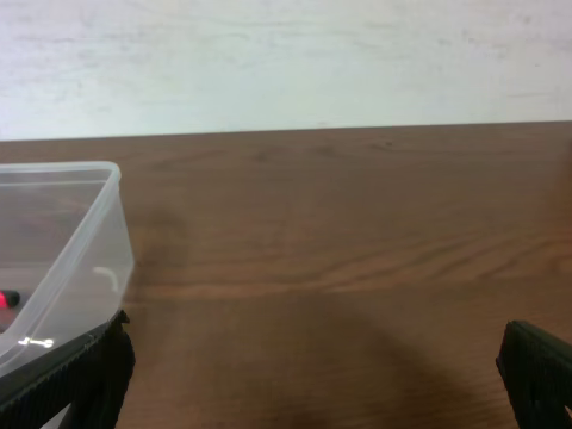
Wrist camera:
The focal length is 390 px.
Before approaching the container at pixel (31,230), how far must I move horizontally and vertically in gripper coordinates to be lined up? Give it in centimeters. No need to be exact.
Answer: left: 25 centimeters, then down: 8 centimeters
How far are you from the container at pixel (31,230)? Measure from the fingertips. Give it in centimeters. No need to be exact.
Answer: 34 centimeters
